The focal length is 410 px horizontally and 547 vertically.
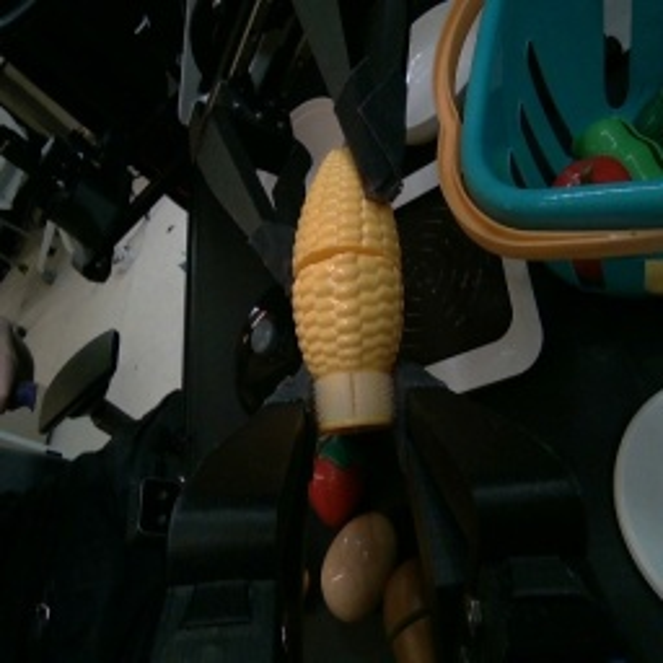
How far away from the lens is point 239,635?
66mm

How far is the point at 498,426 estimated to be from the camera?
0.300 feet

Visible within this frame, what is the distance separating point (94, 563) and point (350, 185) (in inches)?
25.53

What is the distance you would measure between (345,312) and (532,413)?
7.24 inches

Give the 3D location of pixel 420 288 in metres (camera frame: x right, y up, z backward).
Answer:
(0.065, 0.023, -0.294)

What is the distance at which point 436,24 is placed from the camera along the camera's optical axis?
0.380 metres

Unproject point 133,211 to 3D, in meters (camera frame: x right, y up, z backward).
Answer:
(-0.336, 0.154, -0.686)

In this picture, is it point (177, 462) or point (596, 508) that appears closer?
point (596, 508)

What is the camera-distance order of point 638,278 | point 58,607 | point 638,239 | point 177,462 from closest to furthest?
point 638,239 < point 638,278 < point 177,462 < point 58,607

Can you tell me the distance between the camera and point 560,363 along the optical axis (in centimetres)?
25.0

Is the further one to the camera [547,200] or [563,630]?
[547,200]

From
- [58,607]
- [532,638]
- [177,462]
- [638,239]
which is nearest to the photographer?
[532,638]

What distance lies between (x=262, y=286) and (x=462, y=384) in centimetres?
26.0

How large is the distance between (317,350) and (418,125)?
10.53 inches

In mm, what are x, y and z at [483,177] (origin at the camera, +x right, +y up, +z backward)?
(68, 52, -181)

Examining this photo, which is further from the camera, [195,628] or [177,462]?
[177,462]

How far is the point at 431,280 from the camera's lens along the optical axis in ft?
0.953

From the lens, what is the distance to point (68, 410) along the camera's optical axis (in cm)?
77.8

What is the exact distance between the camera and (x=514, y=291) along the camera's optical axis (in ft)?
0.825

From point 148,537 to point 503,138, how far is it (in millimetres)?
372

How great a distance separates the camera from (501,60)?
0.706 feet

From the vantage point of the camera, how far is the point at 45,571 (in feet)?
2.032

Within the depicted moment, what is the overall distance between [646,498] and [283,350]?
0.894ft
